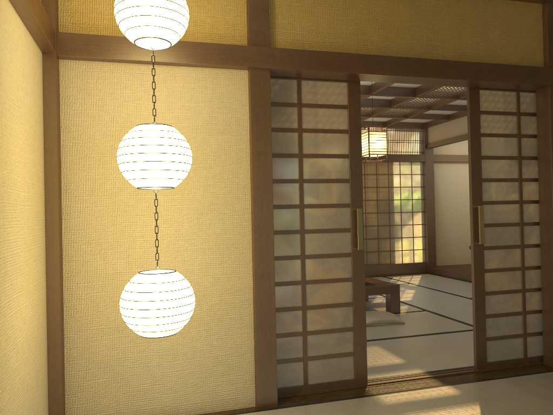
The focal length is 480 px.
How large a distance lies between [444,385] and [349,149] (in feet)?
5.99

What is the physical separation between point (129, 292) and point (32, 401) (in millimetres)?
790

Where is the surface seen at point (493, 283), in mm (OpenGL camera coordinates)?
(1737, -606, -3827)

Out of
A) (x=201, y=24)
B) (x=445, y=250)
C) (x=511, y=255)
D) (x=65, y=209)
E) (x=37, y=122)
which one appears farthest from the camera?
(x=445, y=250)

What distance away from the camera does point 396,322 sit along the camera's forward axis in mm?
5305

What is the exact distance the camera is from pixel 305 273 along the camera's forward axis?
11.2 feet

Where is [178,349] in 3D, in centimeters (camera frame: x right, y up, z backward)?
(-62, -90, -304)

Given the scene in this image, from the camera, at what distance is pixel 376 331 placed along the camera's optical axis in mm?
5022

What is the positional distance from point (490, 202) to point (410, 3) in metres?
1.65

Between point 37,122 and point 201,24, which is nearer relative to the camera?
point 37,122

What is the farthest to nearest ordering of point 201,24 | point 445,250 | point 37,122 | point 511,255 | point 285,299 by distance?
point 445,250
point 511,255
point 285,299
point 201,24
point 37,122

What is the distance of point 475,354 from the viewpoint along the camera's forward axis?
3.77 metres

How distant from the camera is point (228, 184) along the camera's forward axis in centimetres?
314

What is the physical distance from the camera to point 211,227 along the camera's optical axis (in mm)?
3108

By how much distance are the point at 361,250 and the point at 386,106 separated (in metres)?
4.67

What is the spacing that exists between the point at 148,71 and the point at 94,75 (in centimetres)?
32

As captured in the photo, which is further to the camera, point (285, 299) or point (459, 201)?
point (459, 201)

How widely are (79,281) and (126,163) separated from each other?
106cm

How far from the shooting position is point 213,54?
3058 millimetres

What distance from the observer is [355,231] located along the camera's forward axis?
3.51 m

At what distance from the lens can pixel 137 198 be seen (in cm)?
299

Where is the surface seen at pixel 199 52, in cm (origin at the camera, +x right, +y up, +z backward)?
(-49, 98, -304)

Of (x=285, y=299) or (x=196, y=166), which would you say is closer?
(x=196, y=166)
